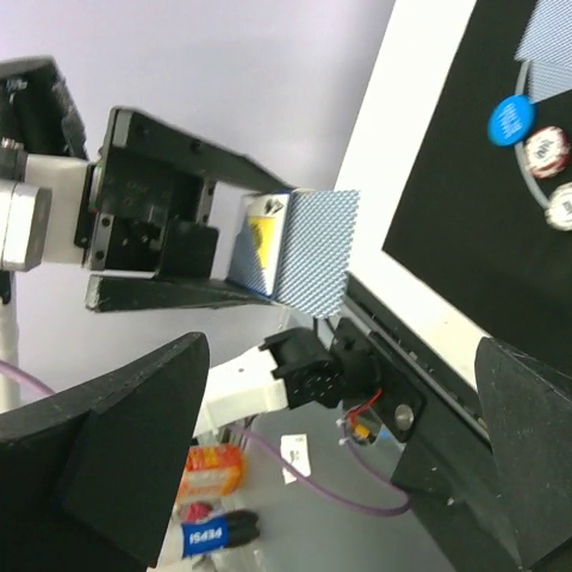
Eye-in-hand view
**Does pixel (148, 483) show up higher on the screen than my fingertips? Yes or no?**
no

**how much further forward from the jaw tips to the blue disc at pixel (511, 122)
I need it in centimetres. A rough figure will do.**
35 cm

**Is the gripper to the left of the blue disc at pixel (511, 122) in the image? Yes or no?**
yes

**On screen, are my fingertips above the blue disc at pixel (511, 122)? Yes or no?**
no

